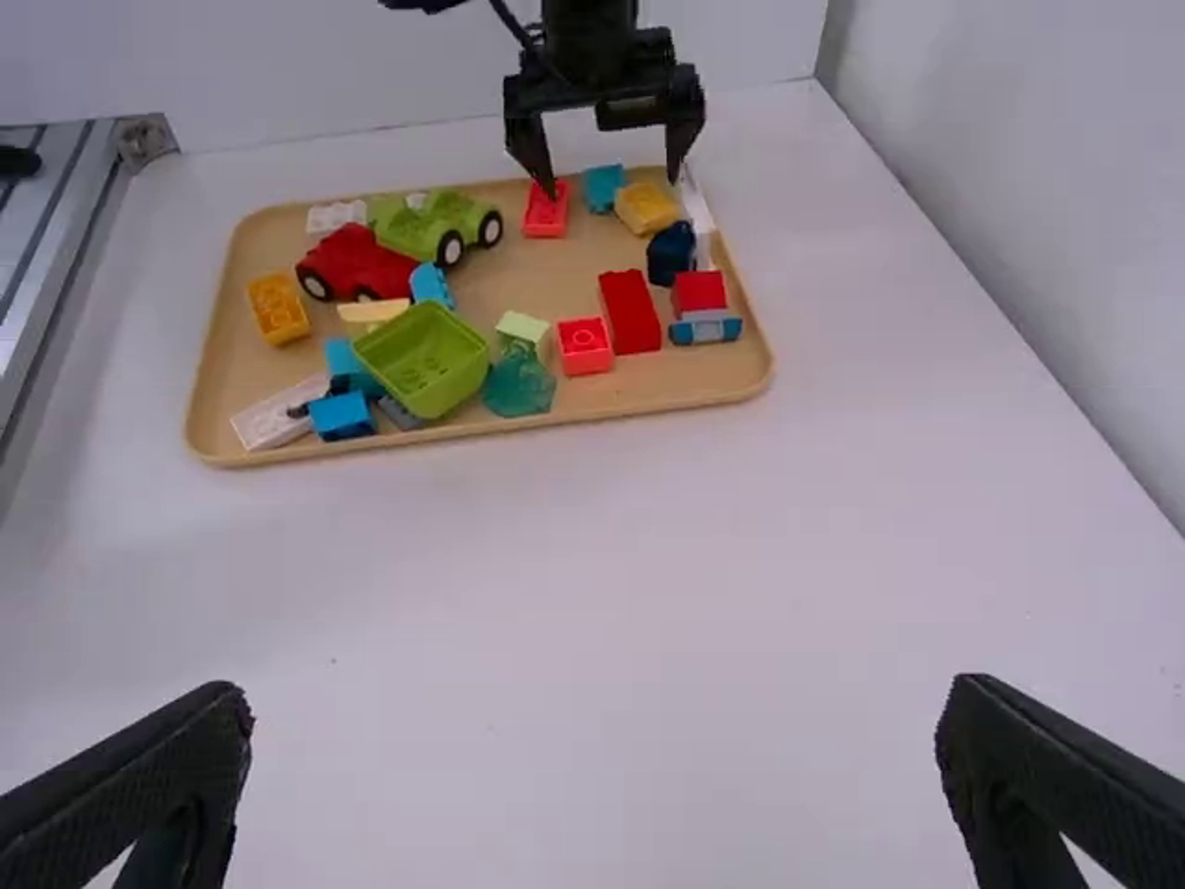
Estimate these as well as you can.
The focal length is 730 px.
grip width for the navy brick at (671, 258) ... 34 mm
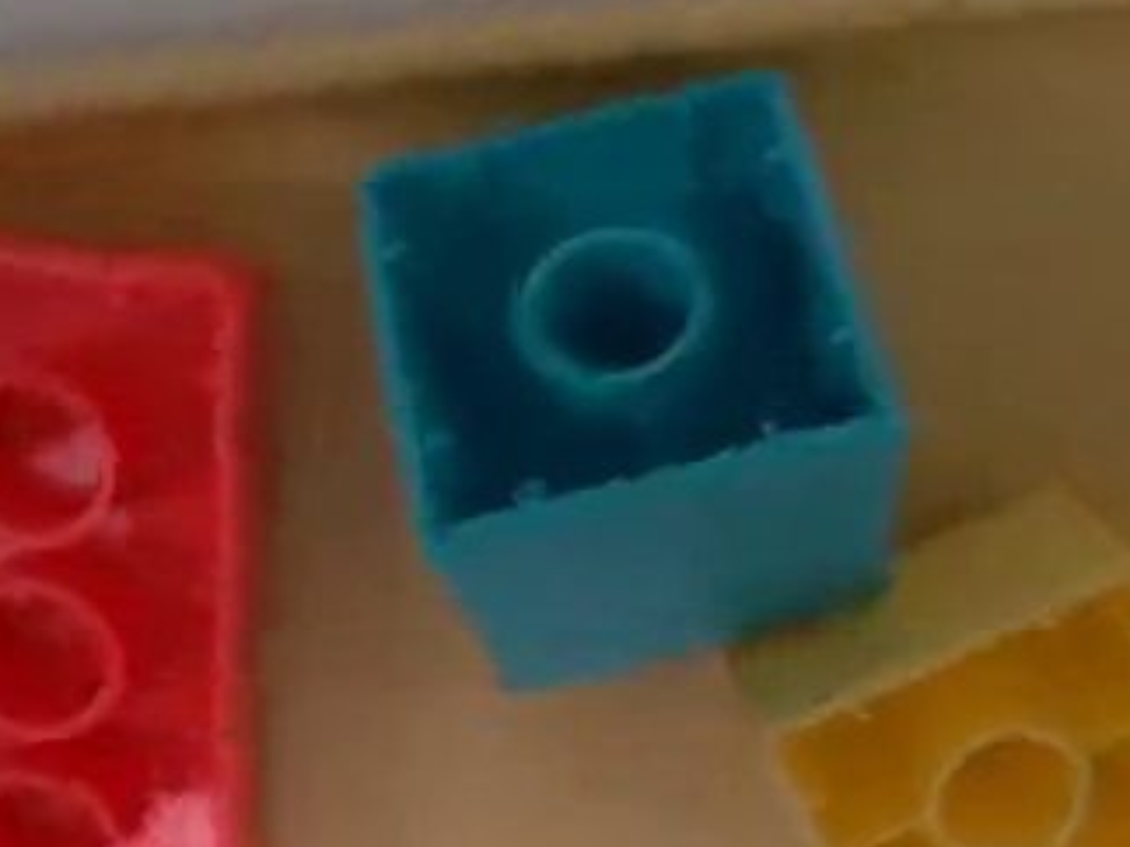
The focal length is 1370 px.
grip width for the teal brick at (620, 498) ... 34 mm
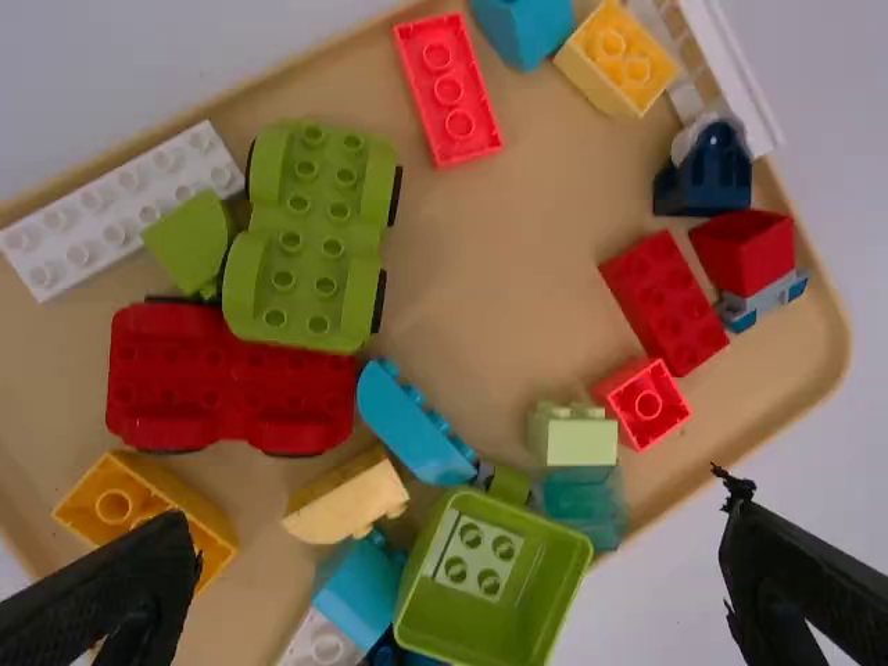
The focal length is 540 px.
grip width for the green car at (307, 237) ... 50 mm
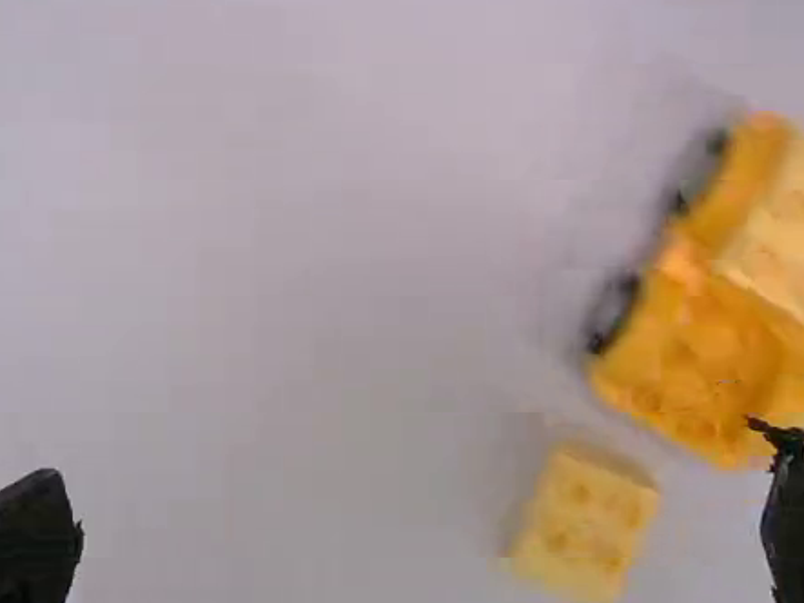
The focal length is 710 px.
grip width for the small loose brick at (587, 527) ... 34 mm
